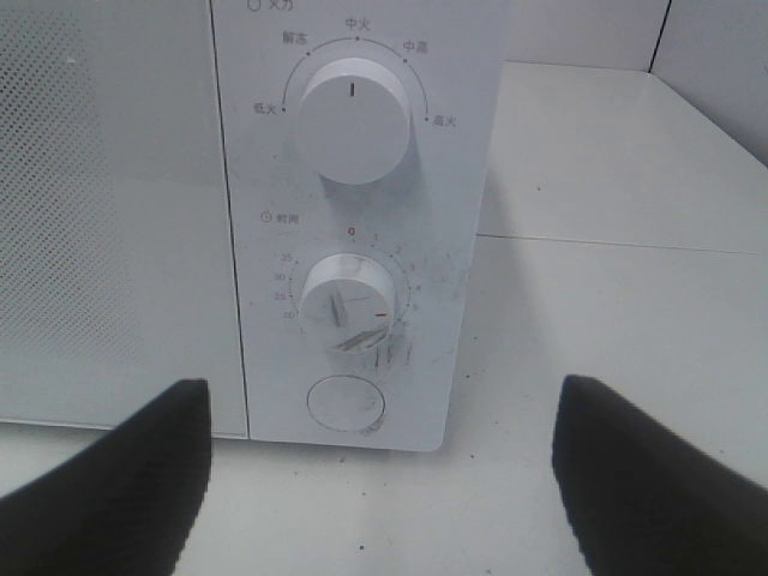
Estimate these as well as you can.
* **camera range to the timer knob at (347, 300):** 0.226 metres
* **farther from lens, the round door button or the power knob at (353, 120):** the round door button
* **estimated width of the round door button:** 0.035 metres
